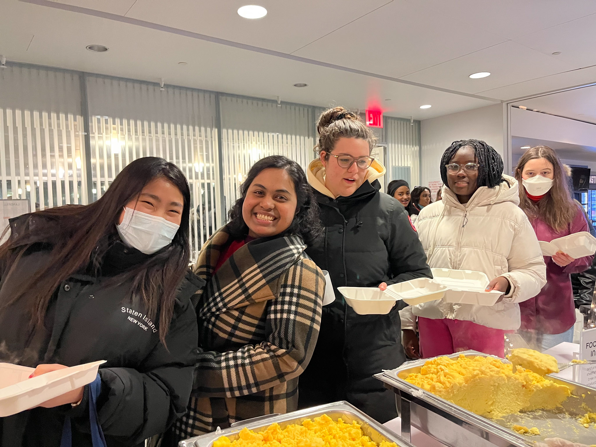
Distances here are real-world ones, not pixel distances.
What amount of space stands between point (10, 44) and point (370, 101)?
3.46 m

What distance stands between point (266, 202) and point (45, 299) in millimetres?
686

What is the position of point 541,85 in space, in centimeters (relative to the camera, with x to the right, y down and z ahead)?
(256, -145, 432)

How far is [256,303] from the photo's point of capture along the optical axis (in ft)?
4.23

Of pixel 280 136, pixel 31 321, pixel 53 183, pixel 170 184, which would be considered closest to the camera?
pixel 31 321

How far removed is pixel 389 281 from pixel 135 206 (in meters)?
1.00

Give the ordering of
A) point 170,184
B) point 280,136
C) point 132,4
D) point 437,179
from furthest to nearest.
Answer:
point 437,179 > point 280,136 > point 132,4 > point 170,184

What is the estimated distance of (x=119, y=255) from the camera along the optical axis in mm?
1165

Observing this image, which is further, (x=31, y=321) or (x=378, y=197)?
(x=378, y=197)

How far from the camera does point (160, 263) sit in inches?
47.5

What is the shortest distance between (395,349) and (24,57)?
3.40m

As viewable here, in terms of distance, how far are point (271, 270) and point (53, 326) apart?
60 cm

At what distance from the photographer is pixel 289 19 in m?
2.72

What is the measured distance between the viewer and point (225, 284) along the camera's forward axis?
132cm

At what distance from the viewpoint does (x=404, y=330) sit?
7.24 ft

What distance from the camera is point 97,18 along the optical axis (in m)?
2.56

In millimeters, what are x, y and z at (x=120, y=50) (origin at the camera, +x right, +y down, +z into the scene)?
(-1324, -1291, 3057)

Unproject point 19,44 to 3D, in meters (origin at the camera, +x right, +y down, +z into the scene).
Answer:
(-1.97, -1.27, 2.90)

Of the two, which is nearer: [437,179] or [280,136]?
[280,136]

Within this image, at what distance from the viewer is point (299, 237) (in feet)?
4.64

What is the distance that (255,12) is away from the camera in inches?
102

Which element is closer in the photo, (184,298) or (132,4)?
(184,298)

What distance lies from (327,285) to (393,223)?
18.4 inches
